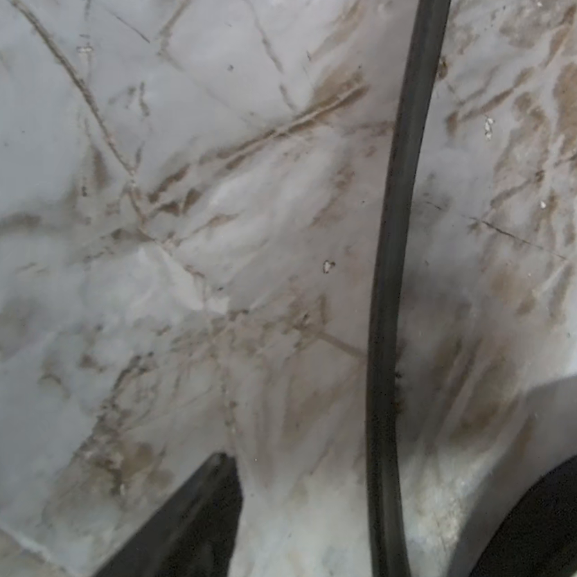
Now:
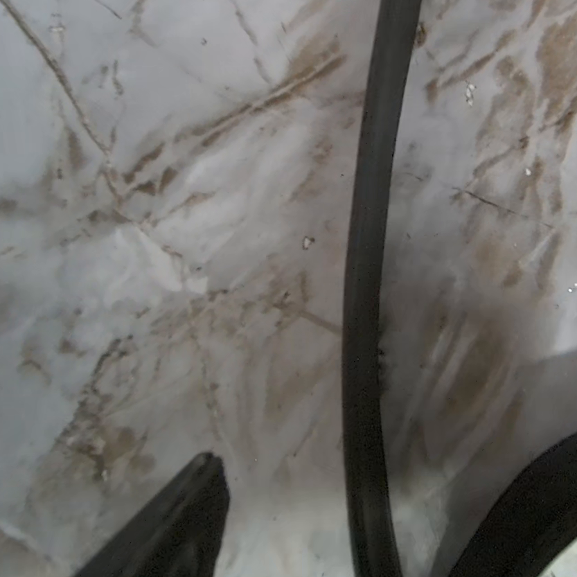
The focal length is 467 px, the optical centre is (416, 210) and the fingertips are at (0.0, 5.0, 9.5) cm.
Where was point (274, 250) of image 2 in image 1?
[295, 273]
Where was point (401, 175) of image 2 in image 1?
[421, 204]
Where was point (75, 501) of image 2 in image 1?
[92, 514]
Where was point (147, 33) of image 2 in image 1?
[174, 57]
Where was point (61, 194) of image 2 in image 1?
[85, 211]
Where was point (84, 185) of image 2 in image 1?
[108, 204]
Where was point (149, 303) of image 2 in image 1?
[170, 322]
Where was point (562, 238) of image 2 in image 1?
[575, 269]
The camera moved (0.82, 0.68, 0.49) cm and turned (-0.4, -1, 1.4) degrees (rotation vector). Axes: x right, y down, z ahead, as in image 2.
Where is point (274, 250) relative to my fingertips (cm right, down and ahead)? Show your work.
Same point in image 1: (295, 273)
Lens distortion: small
Corrected for the turn = (295, 273) rotated by (0.4, 1, -1.4) degrees = (305, 272)
Shift in x = 305 - 274 = 31 px
Pixels from centre = 305 - 416 = -111 px
Depth = (focal length * move right - pixels from centre * move ahead) / shift = (467 * 0.82 - (-111) * 0.49) / 31 = (382.94 - (-54.39)) / 31 = 437.33 / 31 = 14.1 cm
Right of the camera = (x - centre x) * depth / focal length = (274 - 416) * 14.1 / 467 = -4.3 cm
Down from the camera = (y - centre y) * depth / focal length = (250 - 210) * 14.1 / 467 = 1.2 cm
Offset = (right, down, depth) - fingertips = (-4.3, 1.2, 14.1) - (0.0, 5.0, 9.5) = (-4.3, -3.8, 4.6) cm
Would closing now pinch that exact spot? no
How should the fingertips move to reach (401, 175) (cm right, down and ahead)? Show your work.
Same point in image 1: (421, 204)
Lens distortion: small
Corrected for the turn = (421, 204) rotated by (0.4, 1, -1.4) degrees = (429, 201)
Shift in x = 429 - 401 = 28 px
Pixels from centre = 429 - 416 = 13 px
Depth = (focal length * move right - pixels from centre * move ahead) / shift = (467 * 0.82 - 13 * 0.49) / 28 = (382.94 - 6.37) / 28 = 376.57 / 28 = 13.4 cm
Right of the camera = (x - centre x) * depth / focal length = (401 - 416) * 13.4 / 467 = -0.4 cm
Down from the camera = (y - centre y) * depth / focal length = (175 - 210) * 13.4 / 467 = -1.0 cm
Offset = (right, down, depth) - fingertips = (-0.4, -1.0, 13.4) - (0.0, 5.0, 9.5) = (-0.4, -6.0, 3.9) cm
Would closing now pinch that exact spot? no
